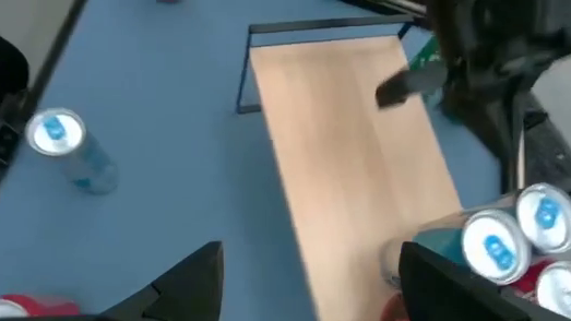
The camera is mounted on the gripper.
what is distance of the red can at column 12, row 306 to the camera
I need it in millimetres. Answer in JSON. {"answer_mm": 310}
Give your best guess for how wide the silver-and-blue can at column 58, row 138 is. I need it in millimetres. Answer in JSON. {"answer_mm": 47}
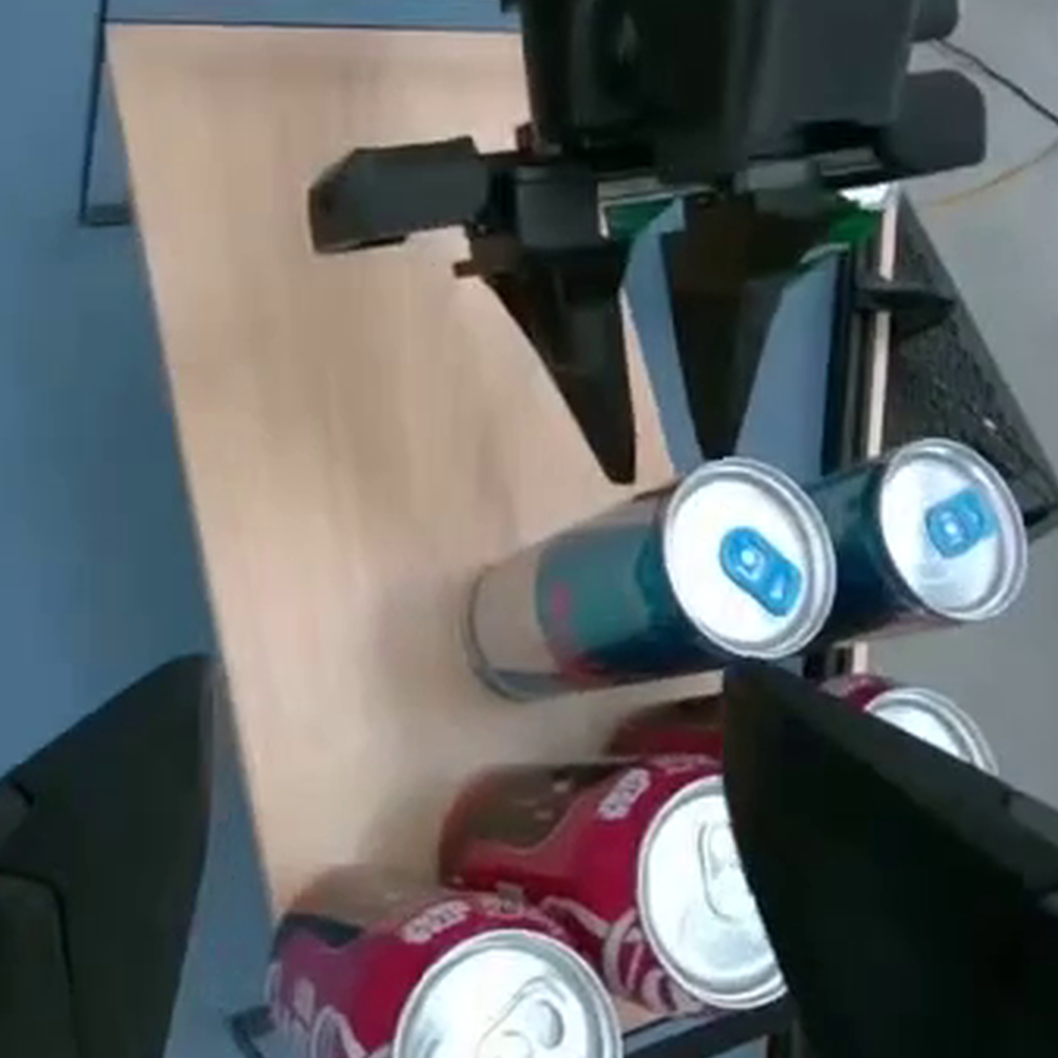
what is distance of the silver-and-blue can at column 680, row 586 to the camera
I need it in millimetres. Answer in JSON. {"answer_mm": 253}
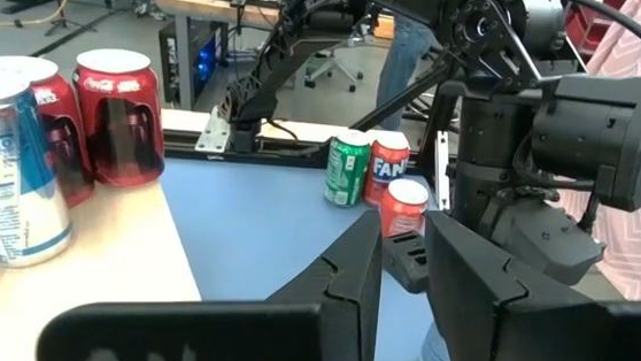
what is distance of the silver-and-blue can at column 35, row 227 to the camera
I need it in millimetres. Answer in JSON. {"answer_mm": 256}
